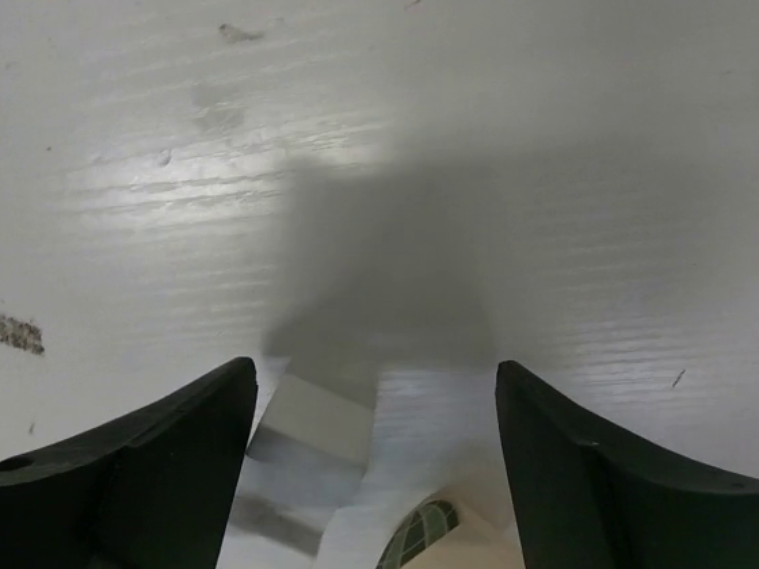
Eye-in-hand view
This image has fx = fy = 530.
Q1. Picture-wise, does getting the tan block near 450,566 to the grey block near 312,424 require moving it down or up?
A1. up

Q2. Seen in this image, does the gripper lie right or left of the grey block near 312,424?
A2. right

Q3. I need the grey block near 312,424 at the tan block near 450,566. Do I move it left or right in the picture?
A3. right

